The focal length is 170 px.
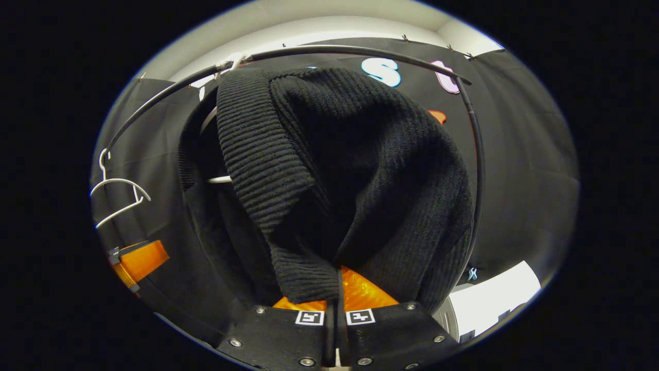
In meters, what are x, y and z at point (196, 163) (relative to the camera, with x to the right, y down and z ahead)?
(-0.192, -0.043, 0.172)

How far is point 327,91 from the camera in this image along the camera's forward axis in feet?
0.28

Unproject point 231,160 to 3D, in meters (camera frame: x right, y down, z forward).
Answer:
(-0.058, -0.019, 0.082)

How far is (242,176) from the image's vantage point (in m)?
0.08

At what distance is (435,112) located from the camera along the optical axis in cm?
68.9

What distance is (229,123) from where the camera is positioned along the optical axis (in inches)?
3.12

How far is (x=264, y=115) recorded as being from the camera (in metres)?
0.09

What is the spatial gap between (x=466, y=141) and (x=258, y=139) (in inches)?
43.34

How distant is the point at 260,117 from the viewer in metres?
0.09

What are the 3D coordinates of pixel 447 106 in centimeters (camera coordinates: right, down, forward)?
(69.3, -55.7, 66.6)

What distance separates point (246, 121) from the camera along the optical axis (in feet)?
0.27

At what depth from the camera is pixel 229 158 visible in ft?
0.27

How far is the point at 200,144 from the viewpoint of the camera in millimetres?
172

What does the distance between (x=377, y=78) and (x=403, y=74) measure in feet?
0.60
